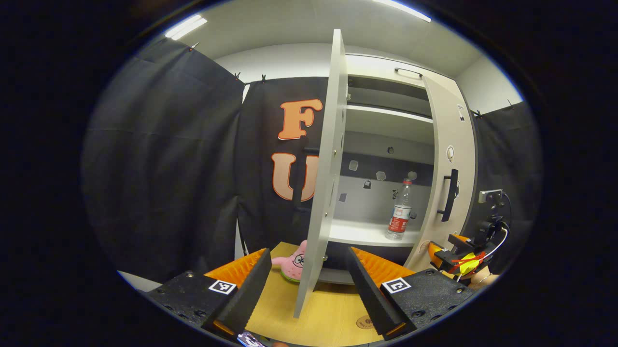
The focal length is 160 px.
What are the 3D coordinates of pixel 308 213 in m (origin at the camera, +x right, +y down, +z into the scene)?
(0.000, 0.250, 0.875)

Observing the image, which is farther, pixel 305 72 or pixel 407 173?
pixel 305 72

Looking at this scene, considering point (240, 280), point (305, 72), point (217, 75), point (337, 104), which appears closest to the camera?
point (240, 280)

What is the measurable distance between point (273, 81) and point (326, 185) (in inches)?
47.04

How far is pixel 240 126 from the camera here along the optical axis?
917 mm

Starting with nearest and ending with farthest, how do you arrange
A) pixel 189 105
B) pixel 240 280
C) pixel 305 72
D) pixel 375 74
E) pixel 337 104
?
pixel 240 280
pixel 337 104
pixel 375 74
pixel 189 105
pixel 305 72

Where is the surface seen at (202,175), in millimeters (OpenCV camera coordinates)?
(-555, -3, 675)

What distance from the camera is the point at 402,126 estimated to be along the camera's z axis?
0.484 metres

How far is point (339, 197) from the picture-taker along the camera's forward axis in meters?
0.690

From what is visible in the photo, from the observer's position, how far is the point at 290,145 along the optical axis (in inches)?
34.92

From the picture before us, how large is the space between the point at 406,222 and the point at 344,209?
0.327m

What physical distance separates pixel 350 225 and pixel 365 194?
0.645 feet

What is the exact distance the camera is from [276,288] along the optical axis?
0.455 m

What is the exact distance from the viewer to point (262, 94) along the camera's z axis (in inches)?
38.15

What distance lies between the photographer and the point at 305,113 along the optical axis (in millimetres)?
877

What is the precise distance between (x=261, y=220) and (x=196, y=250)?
49.7 centimetres

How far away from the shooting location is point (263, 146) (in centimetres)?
94.0

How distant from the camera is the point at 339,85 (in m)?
0.182

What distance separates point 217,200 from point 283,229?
1.515 ft

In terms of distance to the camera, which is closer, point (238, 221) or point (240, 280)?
point (240, 280)

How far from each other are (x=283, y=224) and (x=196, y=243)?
21.78 inches

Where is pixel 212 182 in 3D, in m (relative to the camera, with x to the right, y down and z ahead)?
(-0.534, 0.043, 0.740)

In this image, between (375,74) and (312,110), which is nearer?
(375,74)
